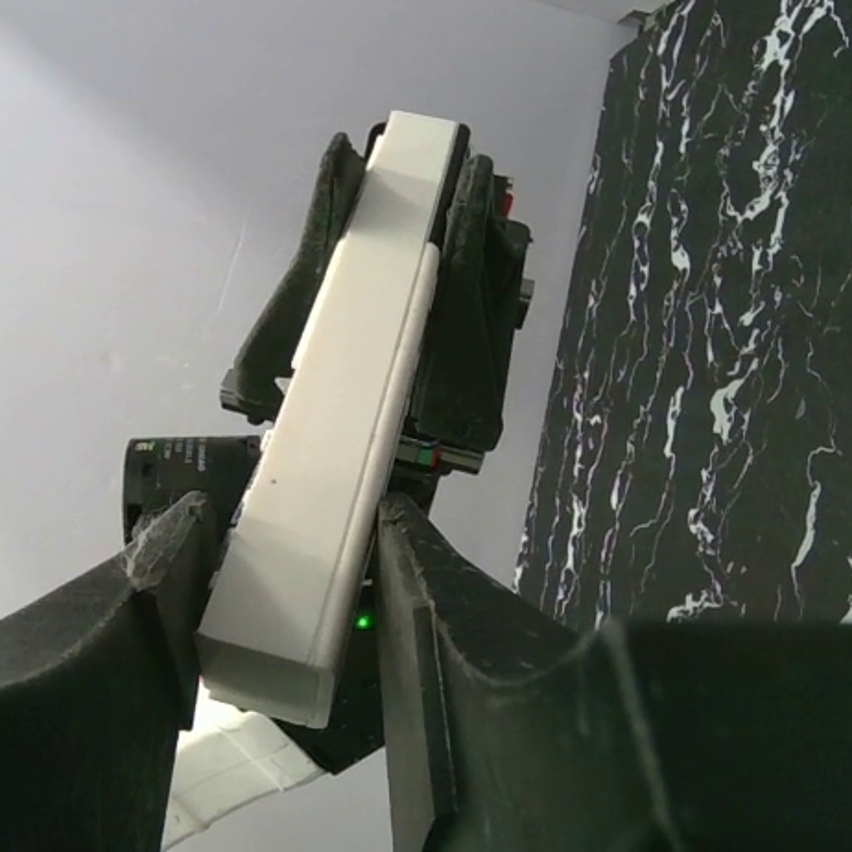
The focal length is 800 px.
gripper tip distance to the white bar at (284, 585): 1.1 inches.
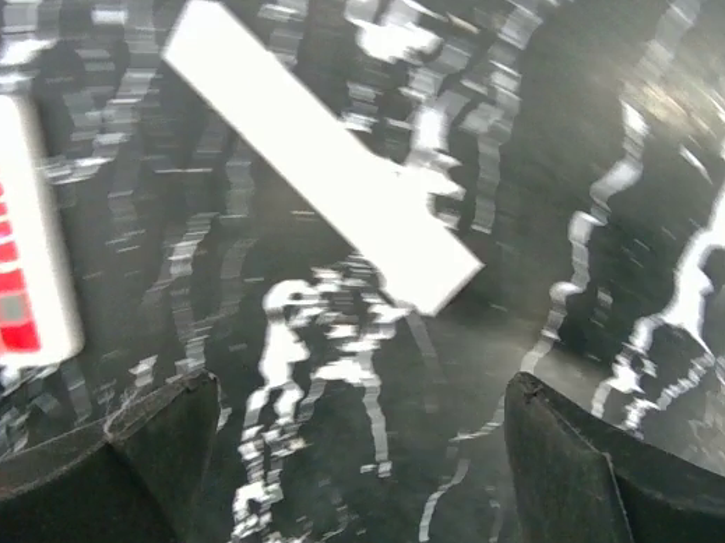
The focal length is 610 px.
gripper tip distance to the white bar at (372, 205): 3.9 inches.
